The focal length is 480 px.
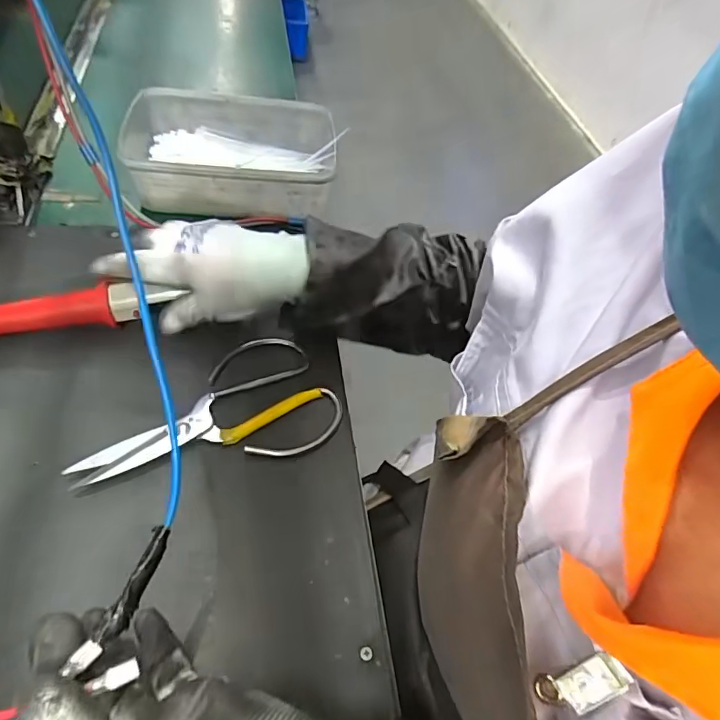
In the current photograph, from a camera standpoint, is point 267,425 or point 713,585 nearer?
point 713,585

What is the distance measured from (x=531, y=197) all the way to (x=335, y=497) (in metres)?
2.696

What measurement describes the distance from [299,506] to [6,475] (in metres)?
0.209

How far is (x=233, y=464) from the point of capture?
1.187 ft

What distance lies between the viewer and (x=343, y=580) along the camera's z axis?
0.331 metres

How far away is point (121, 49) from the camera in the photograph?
0.752 m

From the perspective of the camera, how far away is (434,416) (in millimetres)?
863

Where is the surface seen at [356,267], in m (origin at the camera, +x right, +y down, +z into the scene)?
(-0.003, -0.069, 0.354)

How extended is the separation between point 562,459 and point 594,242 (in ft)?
0.338

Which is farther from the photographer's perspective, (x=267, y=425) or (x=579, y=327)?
(x=267, y=425)

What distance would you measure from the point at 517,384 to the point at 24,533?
333 mm

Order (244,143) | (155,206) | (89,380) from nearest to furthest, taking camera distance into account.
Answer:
(89,380), (155,206), (244,143)

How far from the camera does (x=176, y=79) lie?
756 millimetres

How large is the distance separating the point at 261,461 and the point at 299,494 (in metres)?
0.040

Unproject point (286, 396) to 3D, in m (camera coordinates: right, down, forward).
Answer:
(-0.064, 0.031, 0.412)

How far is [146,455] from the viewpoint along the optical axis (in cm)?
35.2

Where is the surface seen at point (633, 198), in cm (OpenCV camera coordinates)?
(12.5, -7.3, 21.7)

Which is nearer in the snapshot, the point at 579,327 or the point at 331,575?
the point at 579,327

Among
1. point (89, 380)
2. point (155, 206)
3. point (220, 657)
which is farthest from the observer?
point (155, 206)

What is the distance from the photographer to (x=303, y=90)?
248.6cm

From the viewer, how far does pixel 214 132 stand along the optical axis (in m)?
0.592

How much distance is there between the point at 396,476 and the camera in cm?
43.8

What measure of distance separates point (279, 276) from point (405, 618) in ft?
0.845
